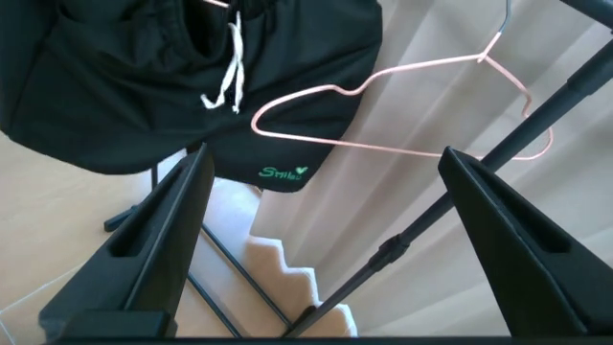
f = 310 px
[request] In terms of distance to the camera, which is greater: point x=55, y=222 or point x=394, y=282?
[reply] Point x=55, y=222
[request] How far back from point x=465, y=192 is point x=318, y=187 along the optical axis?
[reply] About 829 millimeters
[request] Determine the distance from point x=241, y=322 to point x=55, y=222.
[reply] About 783 millimeters
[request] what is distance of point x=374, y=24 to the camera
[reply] About 491 millimeters
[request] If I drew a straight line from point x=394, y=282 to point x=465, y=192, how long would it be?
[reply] About 937 millimeters
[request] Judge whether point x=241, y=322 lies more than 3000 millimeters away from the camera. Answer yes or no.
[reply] No
